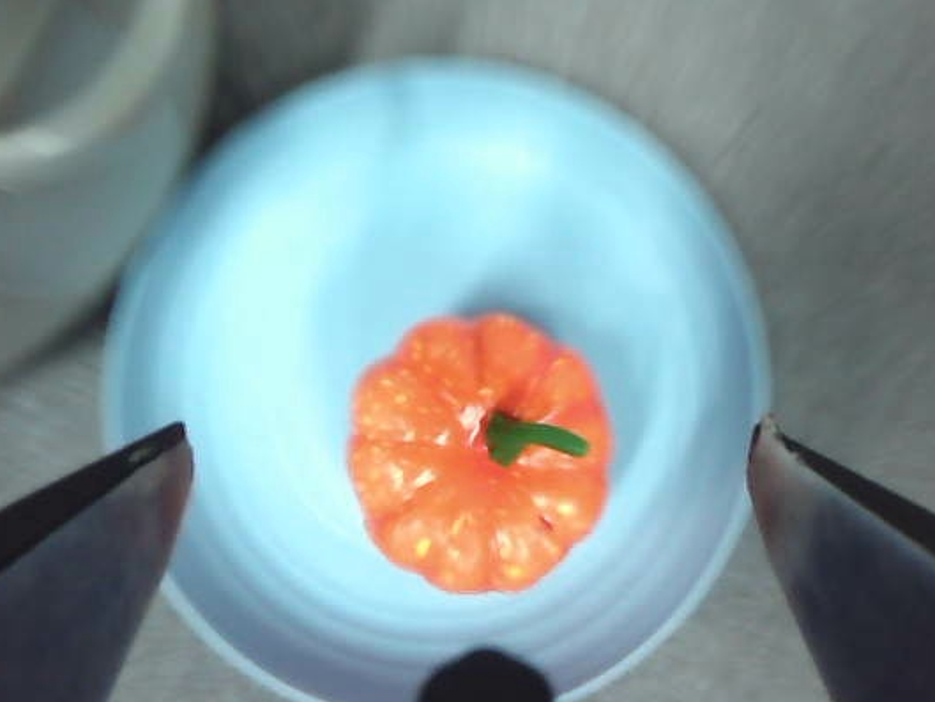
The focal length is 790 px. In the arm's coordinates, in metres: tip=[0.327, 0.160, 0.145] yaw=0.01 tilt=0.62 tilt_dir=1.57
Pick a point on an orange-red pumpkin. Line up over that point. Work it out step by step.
Orange-red pumpkin: at (478, 450)
Spot straight below the gripper: (467, 463)
Gap right in the image ≈ 0.003 m
Gap up in the image ≈ 0.004 m
Image right, in the arm's axes = (cos(yaw), sin(yaw)) = (cos(0.01), sin(0.01)) = (1.000, 0.010)
Image up, in the arm's axes = (-sin(yaw), cos(yaw)) = (-0.010, 1.000)
Move = gap right × image right + gap up × image up = 0.003 × (1.000, 0.010) + 0.004 × (-0.010, 1.000) = (0.003, 0.004) m
New position = tip + move = (0.327, 0.160) + (0.003, 0.004) = (0.330, 0.164) m
Length of the move = √(0.003² + 0.004²) = 0.005 m
Lined up before the move (within 0.02 m)? 0.005 < 0.02, so yes
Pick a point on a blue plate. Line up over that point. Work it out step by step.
Blue plate: at (285, 241)
Spot straight below the gripper: (467, 463)
Gap right in the image ≈ -0.063 m
Gap up in the image ≈ 0.077 m
Image right, in the arm's axes = (cos(yaw), sin(yaw)) = (cos(0.01), sin(0.01)) = (1.000, 0.010)
Image up, in the arm's axes = (-sin(yaw), cos(yaw)) = (-0.010, 1.000)
Move = gap right × image right + gap up × image up = -0.063 × (1.000, 0.010) + 0.077 × (-0.010, 1.000) = (-0.064, 0.076) m
New position = tip + move = (0.327, 0.160) + (-0.064, 0.076) = (0.263, 0.236) m
Length of the move = √((-0.064)² + 0.076²) = 0.099 m
Lined up before the move (within 0.02 m)? 0.099 ≥ 0.02, so no
